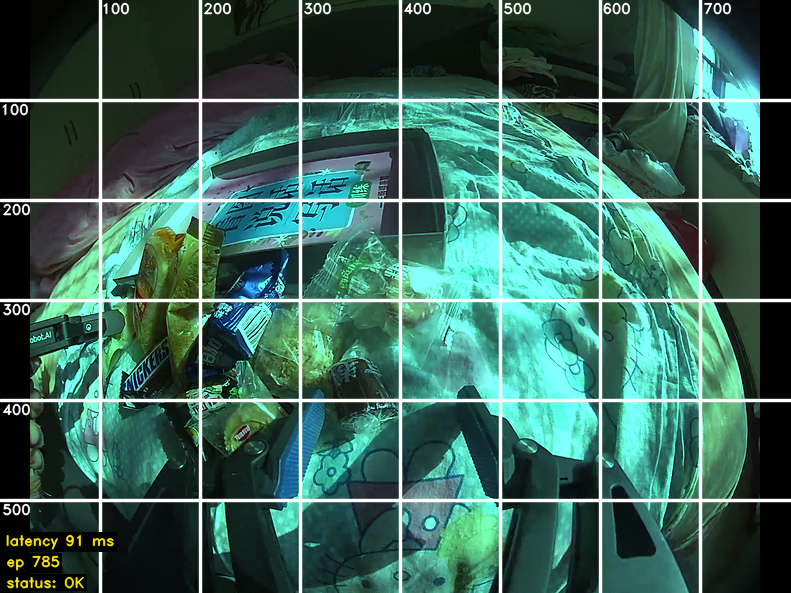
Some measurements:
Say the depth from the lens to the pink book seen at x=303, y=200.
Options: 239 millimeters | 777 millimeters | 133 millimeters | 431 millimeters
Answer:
239 millimeters
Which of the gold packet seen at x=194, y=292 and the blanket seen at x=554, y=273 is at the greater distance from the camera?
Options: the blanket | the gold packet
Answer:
the blanket
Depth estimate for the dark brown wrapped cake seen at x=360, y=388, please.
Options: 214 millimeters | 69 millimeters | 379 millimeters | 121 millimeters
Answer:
121 millimeters
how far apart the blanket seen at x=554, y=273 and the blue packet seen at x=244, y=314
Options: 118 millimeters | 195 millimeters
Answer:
195 millimeters
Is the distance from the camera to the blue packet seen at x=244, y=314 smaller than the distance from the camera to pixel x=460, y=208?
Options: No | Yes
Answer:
Yes
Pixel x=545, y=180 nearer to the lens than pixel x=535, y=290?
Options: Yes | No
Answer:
No
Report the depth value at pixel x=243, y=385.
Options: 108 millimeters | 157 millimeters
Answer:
108 millimeters
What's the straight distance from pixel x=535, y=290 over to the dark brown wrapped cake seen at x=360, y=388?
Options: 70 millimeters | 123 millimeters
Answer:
123 millimeters
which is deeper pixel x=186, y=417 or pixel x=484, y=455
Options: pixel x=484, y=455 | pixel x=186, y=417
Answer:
pixel x=186, y=417
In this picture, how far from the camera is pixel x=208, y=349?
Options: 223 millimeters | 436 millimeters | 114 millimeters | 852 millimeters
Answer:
114 millimeters
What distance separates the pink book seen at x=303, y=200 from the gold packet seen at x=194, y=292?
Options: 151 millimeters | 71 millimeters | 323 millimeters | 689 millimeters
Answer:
151 millimeters
